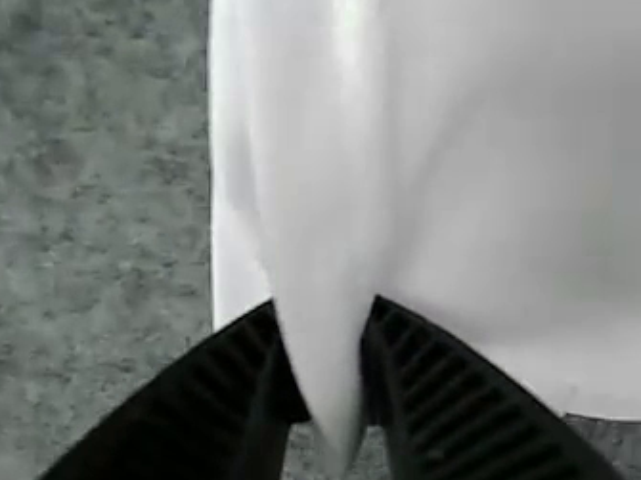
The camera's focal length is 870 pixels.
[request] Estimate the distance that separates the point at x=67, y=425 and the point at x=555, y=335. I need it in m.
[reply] Approximately 0.09 m.
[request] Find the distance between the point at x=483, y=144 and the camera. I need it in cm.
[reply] It's about 13 cm away.
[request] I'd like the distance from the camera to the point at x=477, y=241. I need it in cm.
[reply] About 14 cm from the camera.
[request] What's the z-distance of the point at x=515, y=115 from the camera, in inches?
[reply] Maybe 5 in.
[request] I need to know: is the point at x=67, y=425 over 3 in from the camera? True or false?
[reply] True.
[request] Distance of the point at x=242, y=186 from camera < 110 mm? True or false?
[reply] False.
